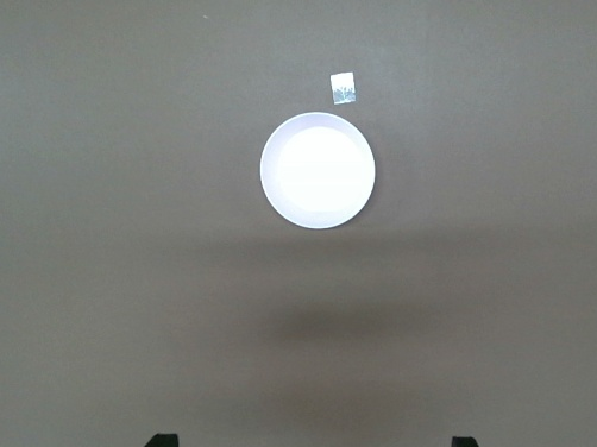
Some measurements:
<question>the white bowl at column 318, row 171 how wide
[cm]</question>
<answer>Around 12.8 cm</answer>
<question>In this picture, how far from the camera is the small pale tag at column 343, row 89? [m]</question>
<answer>Around 0.495 m</answer>
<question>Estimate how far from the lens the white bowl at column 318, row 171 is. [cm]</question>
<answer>Around 51.6 cm</answer>
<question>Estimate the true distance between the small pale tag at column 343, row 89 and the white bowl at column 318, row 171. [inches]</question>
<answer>Around 3.6 in</answer>
